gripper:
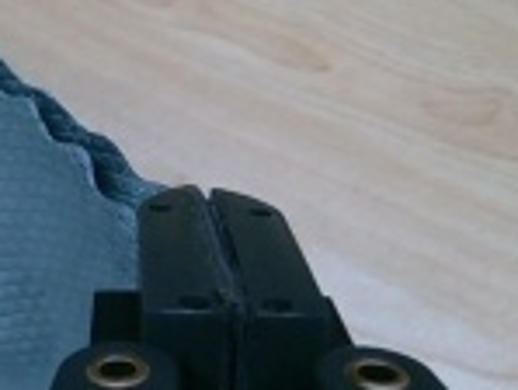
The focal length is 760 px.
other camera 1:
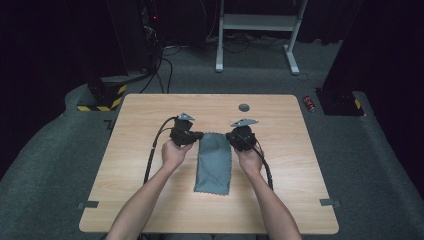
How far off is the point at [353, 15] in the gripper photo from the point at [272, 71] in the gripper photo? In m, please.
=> 0.035 metres.
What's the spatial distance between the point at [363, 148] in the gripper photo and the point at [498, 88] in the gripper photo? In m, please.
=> 0.047 metres.
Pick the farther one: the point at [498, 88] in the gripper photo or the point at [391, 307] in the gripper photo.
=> The point at [498, 88] in the gripper photo.
